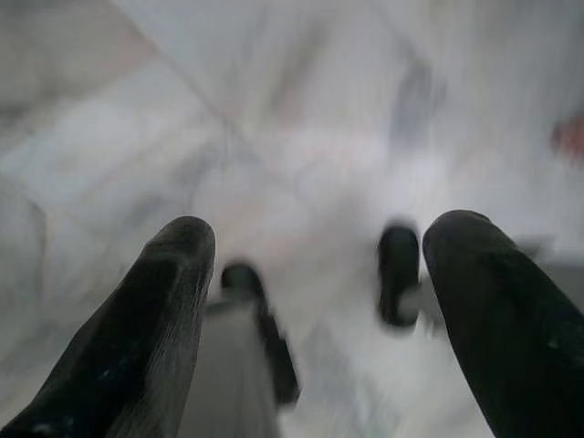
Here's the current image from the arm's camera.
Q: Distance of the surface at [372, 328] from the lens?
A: 63.1 centimetres
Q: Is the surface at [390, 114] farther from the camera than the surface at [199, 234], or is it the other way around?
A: The surface at [390, 114]
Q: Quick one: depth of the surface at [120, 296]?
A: 6.5 centimetres
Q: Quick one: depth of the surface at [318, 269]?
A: 61.9 centimetres
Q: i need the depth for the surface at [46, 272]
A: 58.3 centimetres
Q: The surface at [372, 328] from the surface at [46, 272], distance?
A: 54.1 centimetres
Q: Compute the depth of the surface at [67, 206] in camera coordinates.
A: 58.1 centimetres
